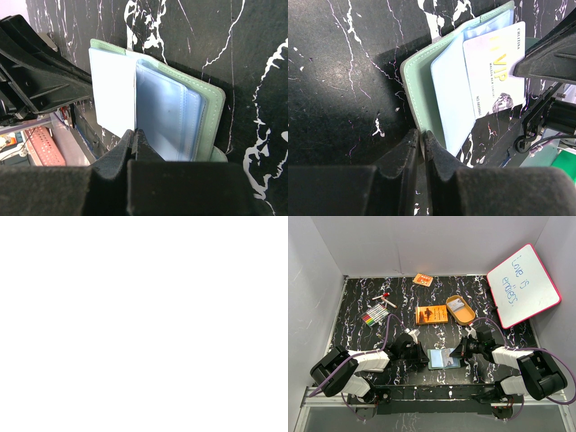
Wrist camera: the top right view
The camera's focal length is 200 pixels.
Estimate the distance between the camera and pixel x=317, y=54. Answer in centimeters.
Approx. 9.5 cm
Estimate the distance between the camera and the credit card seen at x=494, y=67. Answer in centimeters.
Approx. 18.1 cm
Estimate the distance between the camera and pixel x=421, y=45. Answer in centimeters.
Approx. 14.1 cm
